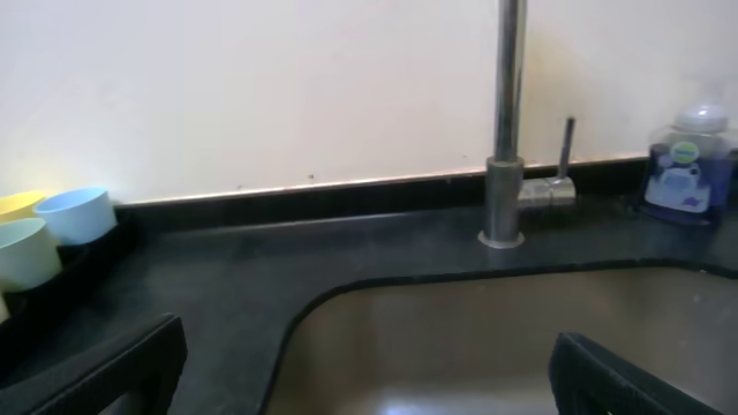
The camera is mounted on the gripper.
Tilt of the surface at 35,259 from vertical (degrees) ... 3
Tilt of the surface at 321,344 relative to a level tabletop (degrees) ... 36
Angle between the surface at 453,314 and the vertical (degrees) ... 67
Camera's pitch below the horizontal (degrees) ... 26
